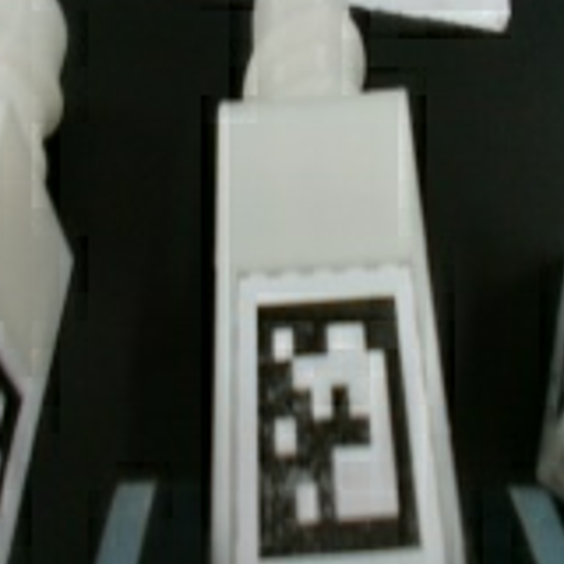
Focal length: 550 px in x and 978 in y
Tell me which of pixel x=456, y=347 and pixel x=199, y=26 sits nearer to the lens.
pixel x=456, y=347
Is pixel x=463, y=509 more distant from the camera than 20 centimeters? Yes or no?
no
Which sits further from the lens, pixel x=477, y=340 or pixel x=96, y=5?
pixel x=96, y=5
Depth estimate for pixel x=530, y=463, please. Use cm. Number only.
10.3
